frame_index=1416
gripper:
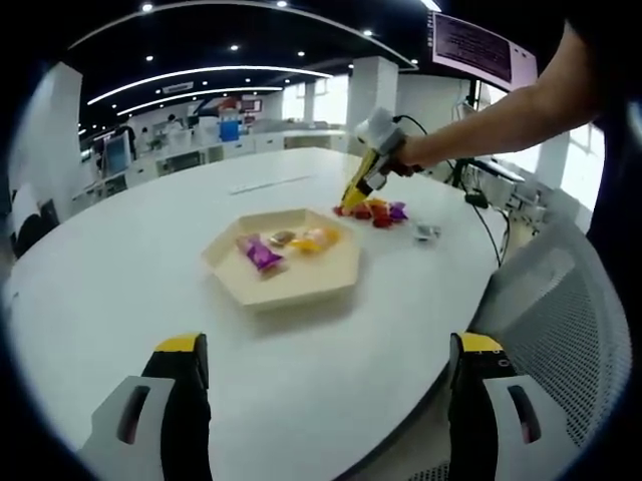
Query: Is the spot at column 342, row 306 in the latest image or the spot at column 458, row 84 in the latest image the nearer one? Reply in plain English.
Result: The spot at column 342, row 306 in the latest image is in front.
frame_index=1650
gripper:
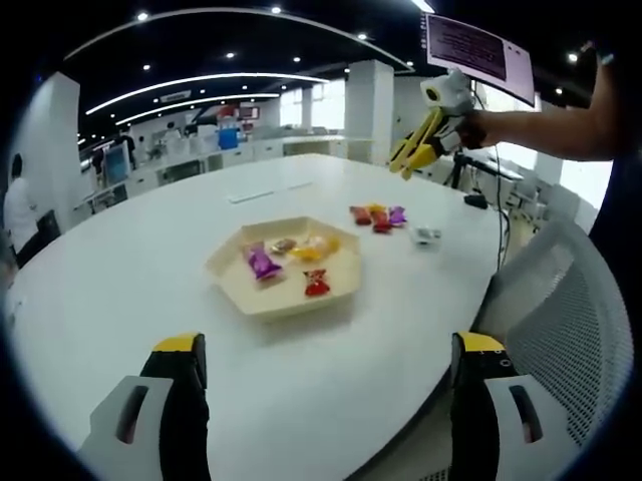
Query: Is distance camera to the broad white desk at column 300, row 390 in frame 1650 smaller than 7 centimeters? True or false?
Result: false
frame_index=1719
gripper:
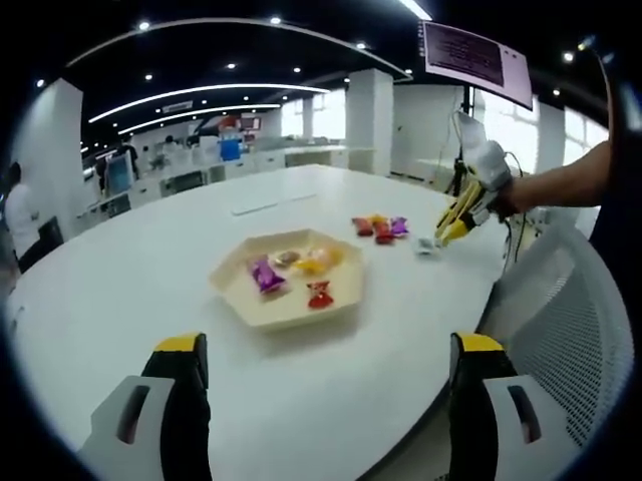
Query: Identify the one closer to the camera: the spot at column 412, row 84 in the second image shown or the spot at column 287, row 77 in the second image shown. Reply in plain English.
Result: I'd say the spot at column 412, row 84 in the second image shown.
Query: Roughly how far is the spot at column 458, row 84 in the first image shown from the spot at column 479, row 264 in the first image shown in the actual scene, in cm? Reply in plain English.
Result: Estimated: 501.6 centimeters.
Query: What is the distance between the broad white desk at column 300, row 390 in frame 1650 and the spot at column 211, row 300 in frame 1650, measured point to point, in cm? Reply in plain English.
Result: approx 16.1 centimeters
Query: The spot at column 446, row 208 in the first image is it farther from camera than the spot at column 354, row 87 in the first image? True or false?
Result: false
